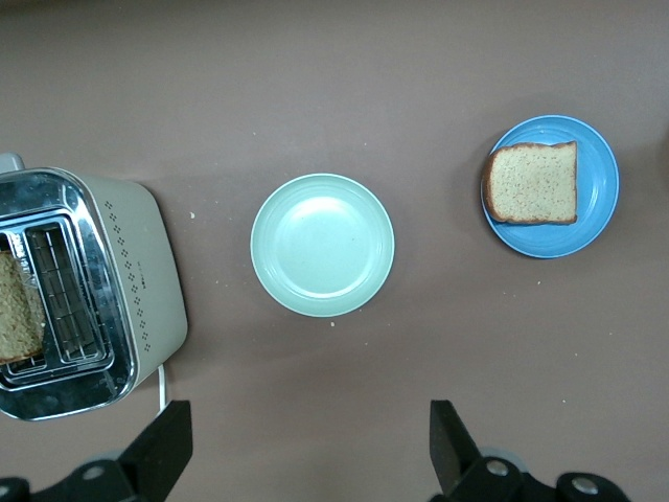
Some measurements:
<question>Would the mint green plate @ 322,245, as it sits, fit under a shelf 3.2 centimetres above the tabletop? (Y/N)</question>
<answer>Y.</answer>
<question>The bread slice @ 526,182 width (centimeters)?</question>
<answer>13.0</answer>
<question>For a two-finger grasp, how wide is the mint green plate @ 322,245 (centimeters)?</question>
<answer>19.7</answer>
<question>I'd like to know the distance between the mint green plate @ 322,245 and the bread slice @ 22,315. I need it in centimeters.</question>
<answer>35.0</answer>
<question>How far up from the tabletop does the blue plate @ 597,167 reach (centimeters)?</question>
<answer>2.3</answer>
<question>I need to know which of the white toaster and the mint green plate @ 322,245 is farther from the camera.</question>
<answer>mint green plate</answer>
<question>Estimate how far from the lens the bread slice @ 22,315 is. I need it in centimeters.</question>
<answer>40.0</answer>
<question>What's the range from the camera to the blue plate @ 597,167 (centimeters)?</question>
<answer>56.6</answer>
